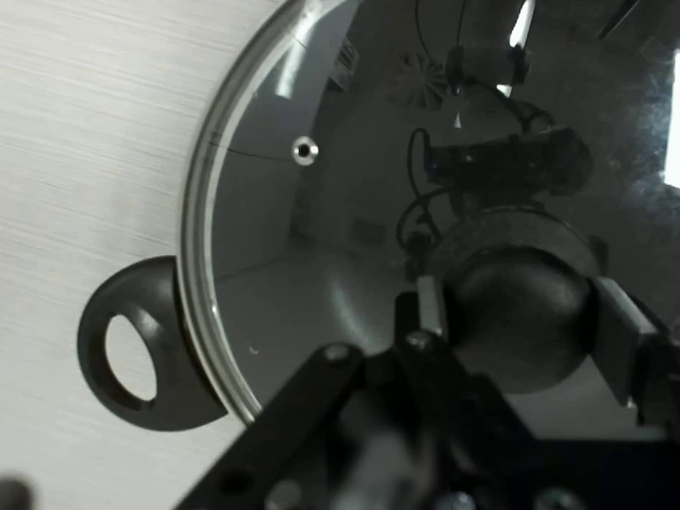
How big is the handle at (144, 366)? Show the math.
True size ≈ 7.8 cm
Edge pixels: (114, 274), (166, 430)
Size in pixels = sqrt((166 - 114)^2 + (430 - 274)^2) = 164 px
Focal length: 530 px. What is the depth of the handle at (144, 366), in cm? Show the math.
Distance = focal length * true size / size in pixels = 530 * 7.8 / 164 = 25.2 cm
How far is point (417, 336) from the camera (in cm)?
12.5
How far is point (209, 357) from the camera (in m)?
0.231
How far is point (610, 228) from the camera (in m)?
0.207
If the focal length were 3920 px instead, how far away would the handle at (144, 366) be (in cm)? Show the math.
Distance = focal length * true size / size in pixels = 3920 * 7.8 / 164 = 186.4 cm
